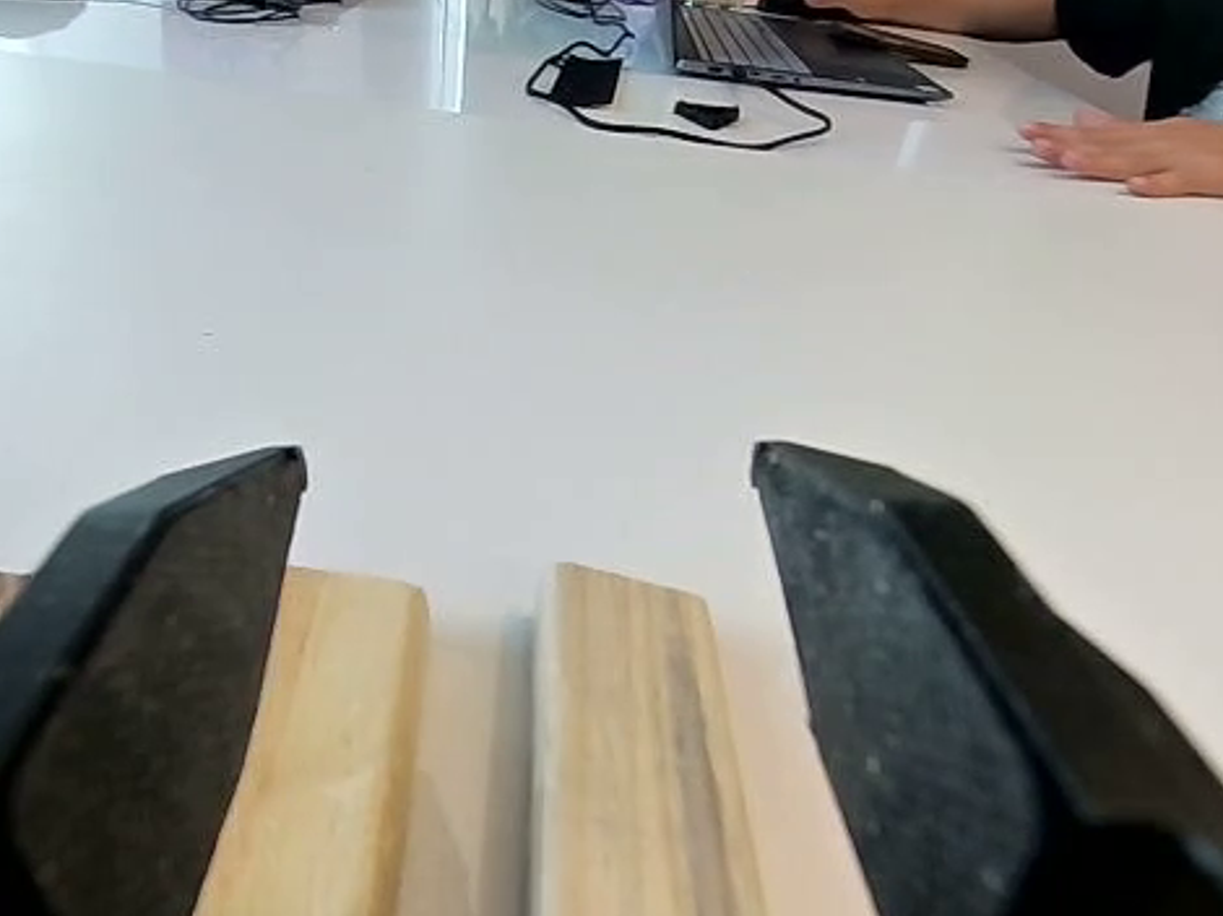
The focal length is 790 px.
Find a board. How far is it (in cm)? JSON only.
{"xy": [651, 909], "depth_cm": 11.4}
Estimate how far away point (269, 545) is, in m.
0.092
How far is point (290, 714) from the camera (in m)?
0.129
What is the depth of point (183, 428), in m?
0.224
